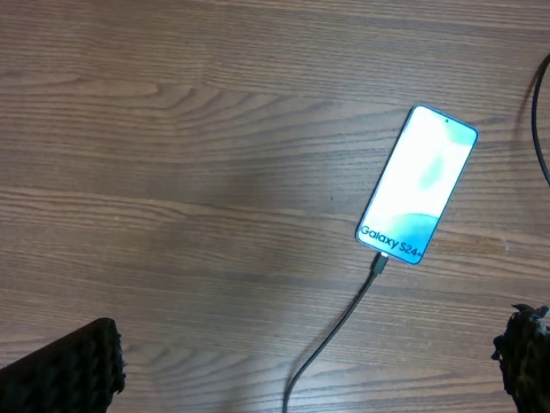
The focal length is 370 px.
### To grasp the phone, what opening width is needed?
Looks like 7.5 cm.

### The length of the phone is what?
Maybe 15.7 cm.

